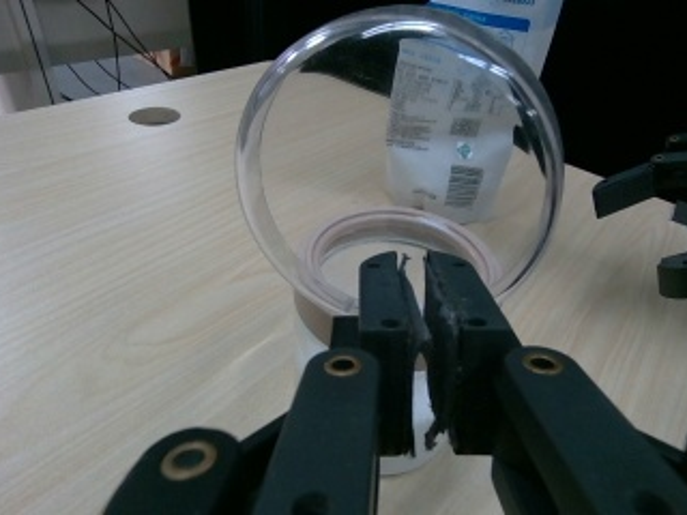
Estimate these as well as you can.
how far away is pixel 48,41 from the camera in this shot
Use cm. 143.2 cm
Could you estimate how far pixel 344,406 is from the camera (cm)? 6.2 cm
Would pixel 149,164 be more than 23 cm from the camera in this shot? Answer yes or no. yes
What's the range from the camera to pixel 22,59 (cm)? 140.1 cm
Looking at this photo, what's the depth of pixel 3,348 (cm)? 24.7 cm
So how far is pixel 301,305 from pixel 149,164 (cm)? 29.9 cm
